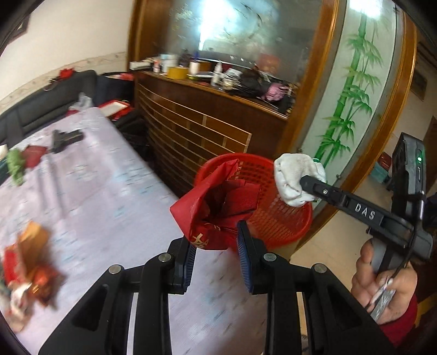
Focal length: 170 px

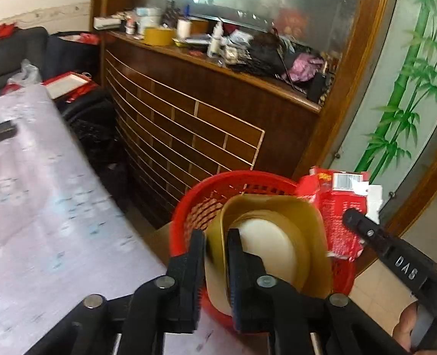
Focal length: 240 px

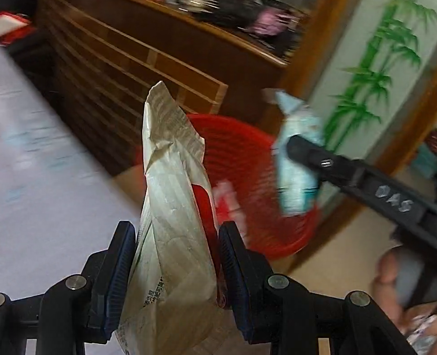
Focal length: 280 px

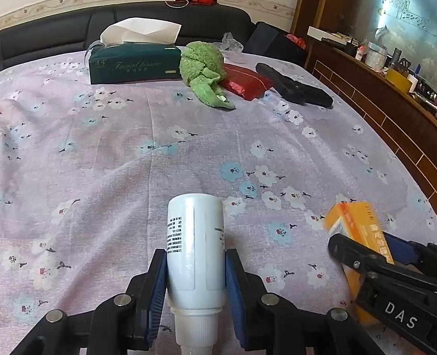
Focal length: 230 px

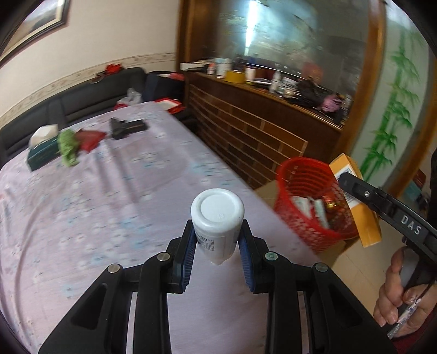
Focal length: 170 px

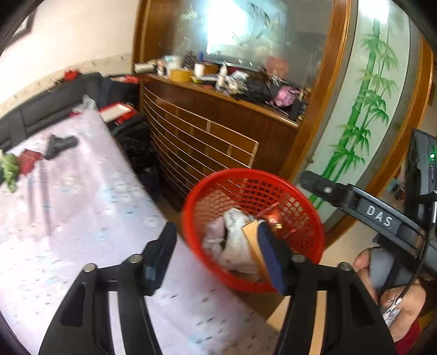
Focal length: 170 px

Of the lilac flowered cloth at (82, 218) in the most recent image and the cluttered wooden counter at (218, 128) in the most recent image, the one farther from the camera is the cluttered wooden counter.
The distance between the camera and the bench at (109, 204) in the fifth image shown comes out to 0.250m.
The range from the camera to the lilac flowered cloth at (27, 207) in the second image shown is 0.232m.
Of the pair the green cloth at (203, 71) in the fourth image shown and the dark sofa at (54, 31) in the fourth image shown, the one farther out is the dark sofa.
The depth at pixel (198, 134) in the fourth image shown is 0.245m.
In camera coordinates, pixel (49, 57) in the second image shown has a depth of 0.901m.
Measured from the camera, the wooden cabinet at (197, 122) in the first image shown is 0.691m away.
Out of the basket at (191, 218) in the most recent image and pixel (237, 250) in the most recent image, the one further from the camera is pixel (237, 250) in the most recent image.
